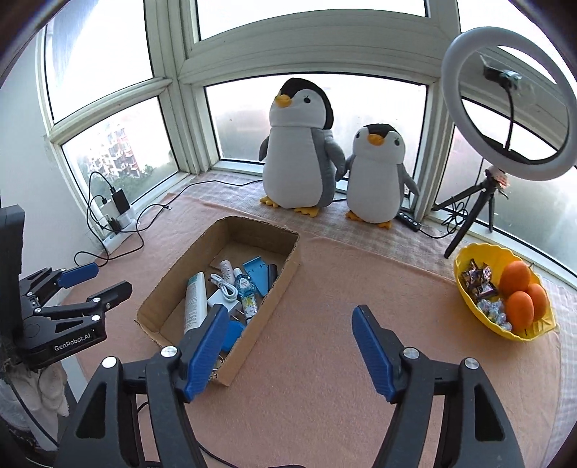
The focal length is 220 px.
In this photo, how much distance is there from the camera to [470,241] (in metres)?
0.404

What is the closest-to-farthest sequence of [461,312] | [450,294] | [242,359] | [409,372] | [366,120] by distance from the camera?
[409,372], [242,359], [461,312], [450,294], [366,120]

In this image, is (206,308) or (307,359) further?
(206,308)

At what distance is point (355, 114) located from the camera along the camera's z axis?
0.422 metres

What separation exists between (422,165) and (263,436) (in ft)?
1.812

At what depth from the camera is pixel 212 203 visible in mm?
570

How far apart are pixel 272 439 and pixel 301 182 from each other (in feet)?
1.517

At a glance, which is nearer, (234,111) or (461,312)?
(461,312)

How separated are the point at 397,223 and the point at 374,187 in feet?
0.397

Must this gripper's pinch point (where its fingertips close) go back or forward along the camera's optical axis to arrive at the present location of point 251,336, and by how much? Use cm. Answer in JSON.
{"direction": "forward", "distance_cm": 14.9}

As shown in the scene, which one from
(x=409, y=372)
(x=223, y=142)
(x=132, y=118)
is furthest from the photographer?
(x=223, y=142)

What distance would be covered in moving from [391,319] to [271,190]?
378mm

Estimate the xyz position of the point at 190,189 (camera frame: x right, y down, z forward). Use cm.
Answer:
(-32.0, -19.5, 65.3)

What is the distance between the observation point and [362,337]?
0.096 m

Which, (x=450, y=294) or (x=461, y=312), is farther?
(x=450, y=294)

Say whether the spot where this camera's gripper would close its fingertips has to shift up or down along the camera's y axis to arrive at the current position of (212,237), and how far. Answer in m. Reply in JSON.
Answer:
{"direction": "up", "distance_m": 0.059}

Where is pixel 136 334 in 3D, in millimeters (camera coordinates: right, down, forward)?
(-276, 153, 311)

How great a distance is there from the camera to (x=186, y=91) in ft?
1.689

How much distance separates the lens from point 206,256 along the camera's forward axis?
39.7cm

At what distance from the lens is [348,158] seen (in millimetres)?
428

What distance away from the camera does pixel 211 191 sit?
2.048 feet

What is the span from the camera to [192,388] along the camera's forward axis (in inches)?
2.41

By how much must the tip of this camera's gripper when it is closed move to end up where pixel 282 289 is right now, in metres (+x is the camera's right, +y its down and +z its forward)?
(-0.013, 0.026, 0.215)

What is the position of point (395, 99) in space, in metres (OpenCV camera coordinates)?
(0.222, -0.318, 0.351)

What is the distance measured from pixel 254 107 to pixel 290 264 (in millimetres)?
475

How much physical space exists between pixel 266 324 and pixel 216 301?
0.281 feet

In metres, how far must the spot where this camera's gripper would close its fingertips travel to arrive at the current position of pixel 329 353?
0.195
